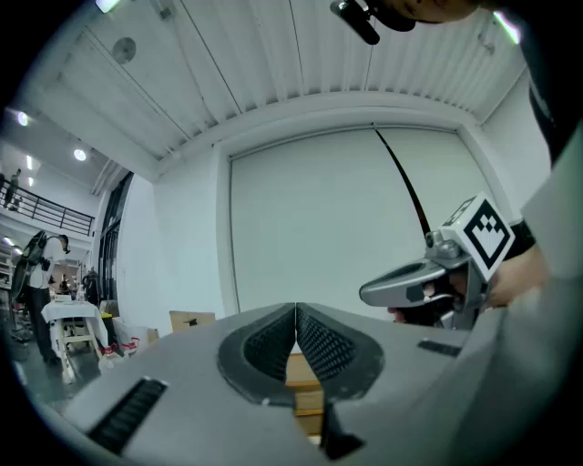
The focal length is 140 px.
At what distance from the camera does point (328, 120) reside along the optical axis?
47.40 inches

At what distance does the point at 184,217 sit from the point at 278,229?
3.132ft

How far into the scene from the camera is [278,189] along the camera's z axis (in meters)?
1.236

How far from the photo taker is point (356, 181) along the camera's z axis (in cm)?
113.5

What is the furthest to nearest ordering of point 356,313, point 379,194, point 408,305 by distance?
1. point 379,194
2. point 356,313
3. point 408,305

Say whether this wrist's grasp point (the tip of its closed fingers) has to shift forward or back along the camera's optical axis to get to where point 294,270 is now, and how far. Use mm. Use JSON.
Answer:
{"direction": "forward", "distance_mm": 930}

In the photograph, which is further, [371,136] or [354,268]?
[371,136]

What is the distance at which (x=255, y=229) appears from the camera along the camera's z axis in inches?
46.25

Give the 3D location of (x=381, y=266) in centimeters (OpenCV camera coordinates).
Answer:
(68.7, 26.0, 95.1)

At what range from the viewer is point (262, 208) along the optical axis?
121.4 centimetres

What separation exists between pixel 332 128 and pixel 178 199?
6.172 feet

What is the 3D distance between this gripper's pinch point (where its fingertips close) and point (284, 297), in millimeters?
996

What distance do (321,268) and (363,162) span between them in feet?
3.561

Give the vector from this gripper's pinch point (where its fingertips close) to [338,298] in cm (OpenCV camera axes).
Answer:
(33.1, 43.5, 83.6)

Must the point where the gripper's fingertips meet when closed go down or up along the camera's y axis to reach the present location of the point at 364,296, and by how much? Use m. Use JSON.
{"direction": "down", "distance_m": 0.026}

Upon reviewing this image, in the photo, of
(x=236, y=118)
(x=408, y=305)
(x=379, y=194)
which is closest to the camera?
(x=408, y=305)

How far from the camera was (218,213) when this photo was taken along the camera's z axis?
43.24 inches

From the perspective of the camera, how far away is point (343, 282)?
3.177 ft

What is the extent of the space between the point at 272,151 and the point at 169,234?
1410 millimetres

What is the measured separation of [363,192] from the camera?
1102 millimetres

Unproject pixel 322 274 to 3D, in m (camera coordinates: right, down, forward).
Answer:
(0.226, 0.315, 1.005)

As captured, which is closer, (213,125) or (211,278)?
(211,278)

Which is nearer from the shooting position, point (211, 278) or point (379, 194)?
point (211, 278)

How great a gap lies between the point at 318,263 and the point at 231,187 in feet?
3.755

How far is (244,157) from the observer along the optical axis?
142.7 cm

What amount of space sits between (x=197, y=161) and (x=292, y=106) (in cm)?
125.3

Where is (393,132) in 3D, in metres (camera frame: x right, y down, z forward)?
(1.178, -1.189, 1.188)
